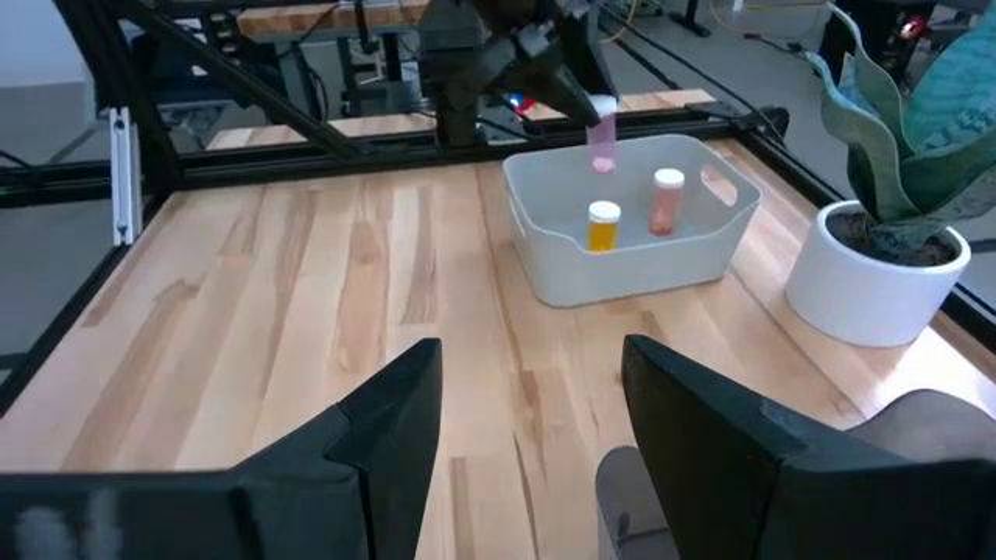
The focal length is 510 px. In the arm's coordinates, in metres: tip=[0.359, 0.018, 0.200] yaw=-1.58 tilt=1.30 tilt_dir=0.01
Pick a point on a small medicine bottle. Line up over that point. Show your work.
Small medicine bottle: at (601, 142)
Going straight down, the gripper lands: below the picture
Gap right in the picture ≈ 0.073 m
Gap up in the picture ≈ 0.325 m
Picture right, in the arm's axes = (cos(yaw), sin(yaw)) = (cos(-1.58), sin(-1.58)) = (-0.009, -1.000)
Picture up, in the arm's axes = (-sin(yaw), cos(yaw)) = (1.000, -0.009)
Move = gap right × picture right + gap up × picture up = 0.073 × (-0.009, -1.000) + 0.325 × (1.000, -0.009) = (0.324, -0.076) m
New position = tip + move = (0.359, 0.018) + (0.324, -0.076) = (0.683, -0.058) m
Distance to move = √(0.324² + (-0.076)²) = 0.333 m
Lined up before moving (within 0.02 m)? 0.333 ≥ 0.02, so no
